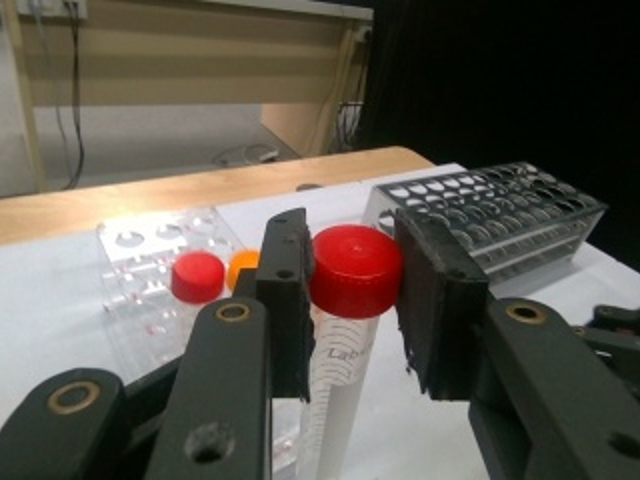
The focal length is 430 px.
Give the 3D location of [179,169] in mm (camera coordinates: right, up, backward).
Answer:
(-601, 302, -1821)

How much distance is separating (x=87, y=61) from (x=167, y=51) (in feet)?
0.82

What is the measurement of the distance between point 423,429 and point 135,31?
4.733ft

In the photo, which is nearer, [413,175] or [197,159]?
[413,175]

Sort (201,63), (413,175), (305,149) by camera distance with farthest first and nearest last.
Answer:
(305,149)
(201,63)
(413,175)

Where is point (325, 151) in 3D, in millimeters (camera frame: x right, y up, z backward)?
(21, 410, -1999)

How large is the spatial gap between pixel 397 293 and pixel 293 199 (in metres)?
0.38

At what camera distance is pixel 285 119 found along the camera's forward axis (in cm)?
222.8

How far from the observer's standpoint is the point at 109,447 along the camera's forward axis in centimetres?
5.3

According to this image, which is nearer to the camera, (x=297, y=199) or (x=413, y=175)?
(x=297, y=199)

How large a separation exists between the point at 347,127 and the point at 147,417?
1982mm

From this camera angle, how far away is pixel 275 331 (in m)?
0.08

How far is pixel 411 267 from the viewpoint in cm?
9.9

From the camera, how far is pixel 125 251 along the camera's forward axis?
9.83 inches

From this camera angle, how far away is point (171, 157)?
1895 mm

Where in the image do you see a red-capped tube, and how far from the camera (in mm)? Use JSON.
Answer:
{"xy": [357, 271], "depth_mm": 100}

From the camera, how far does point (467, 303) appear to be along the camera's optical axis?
8.0cm

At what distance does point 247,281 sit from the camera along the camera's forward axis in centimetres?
9.2
